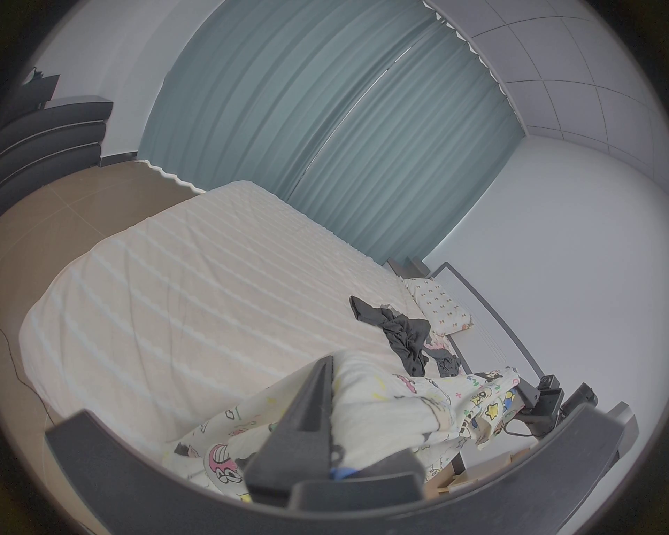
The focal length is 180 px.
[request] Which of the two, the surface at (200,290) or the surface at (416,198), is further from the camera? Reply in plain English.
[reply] The surface at (416,198) is farther.
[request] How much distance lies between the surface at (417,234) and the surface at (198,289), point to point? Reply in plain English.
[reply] ~2.03 meters
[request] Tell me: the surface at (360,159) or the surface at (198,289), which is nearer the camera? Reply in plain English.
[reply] Looks like the surface at (198,289).
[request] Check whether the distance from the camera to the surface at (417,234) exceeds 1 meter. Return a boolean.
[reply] true
